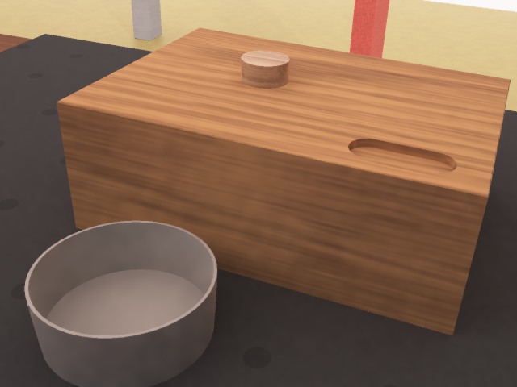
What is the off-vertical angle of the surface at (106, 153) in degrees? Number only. 0
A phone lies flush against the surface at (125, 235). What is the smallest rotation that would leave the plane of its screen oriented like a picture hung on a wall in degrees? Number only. 2
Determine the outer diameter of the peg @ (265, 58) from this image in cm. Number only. 2.6
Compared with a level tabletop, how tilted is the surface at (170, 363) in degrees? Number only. 86
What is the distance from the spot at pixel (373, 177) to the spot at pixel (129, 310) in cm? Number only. 12.3
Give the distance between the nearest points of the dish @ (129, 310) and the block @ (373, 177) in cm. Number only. 1.4
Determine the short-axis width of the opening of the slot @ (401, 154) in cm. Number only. 2.0
